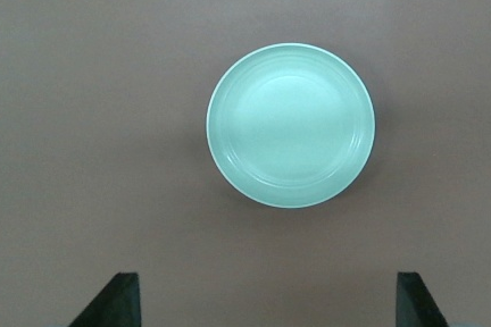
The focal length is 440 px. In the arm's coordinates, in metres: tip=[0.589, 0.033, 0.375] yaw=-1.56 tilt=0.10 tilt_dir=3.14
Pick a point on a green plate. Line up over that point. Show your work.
Green plate: at (289, 111)
Spot straight below the gripper: (288, 108)
Offset right in the image ≈ 0.001 m
Offset up in the image ≈ -0.004 m
Image right, in the arm's axes = (cos(yaw), sin(yaw)) = (cos(-1.56), sin(-1.56)) = (0.011, -1.000)
Image up, in the arm's axes = (-sin(yaw), cos(yaw)) = (1.000, 0.011)
Move = offset right * image right + offset up * image up = 0.001 * (0.011, -1.000) + (-0.004) * (1.000, 0.011) = (-0.004, -0.001) m
New position = tip + move = (0.589, 0.033) + (-0.004, -0.001) = (0.585, 0.032) m
Length of the move = sqrt((-0.004)^2 + (-0.001)^2) = 0.004 m
Lined up to begin with (within 0.02 m)? 0.004 < 0.02, so yes
